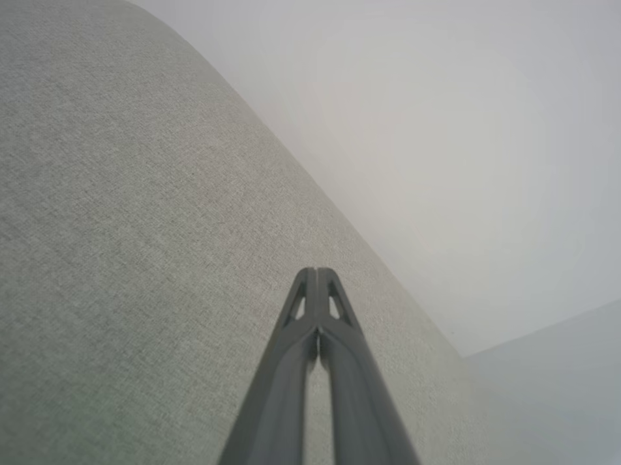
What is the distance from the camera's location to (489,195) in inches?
23.52

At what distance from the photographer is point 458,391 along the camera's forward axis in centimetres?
37.3

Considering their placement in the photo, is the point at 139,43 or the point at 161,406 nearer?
the point at 161,406

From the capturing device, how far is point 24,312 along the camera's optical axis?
0.142 m

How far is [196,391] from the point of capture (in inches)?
6.85

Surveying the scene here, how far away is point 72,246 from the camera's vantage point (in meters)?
0.166

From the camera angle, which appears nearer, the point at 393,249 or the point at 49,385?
the point at 49,385

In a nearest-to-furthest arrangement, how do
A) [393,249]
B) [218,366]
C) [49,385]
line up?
[49,385] < [218,366] < [393,249]

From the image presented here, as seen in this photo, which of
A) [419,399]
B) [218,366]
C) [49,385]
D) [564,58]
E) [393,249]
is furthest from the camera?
[393,249]

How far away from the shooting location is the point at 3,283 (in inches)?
5.54

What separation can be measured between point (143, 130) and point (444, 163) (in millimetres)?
505

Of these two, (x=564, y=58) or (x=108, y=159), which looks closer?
(x=108, y=159)

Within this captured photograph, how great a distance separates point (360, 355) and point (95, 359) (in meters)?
0.142

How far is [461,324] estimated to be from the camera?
31.58 inches

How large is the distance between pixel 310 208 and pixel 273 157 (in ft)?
0.236

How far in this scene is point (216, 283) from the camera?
0.215 metres

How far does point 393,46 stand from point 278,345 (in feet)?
1.811

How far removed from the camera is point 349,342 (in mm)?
72

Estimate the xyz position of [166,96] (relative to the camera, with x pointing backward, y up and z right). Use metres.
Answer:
(-0.293, 0.124, -0.131)

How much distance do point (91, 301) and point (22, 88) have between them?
14.4 centimetres

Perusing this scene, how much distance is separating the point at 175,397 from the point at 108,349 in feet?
0.134

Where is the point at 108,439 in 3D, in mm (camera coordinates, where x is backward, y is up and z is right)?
(-141, -91, -88)

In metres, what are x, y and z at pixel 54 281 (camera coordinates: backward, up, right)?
(-0.154, -0.023, -0.122)
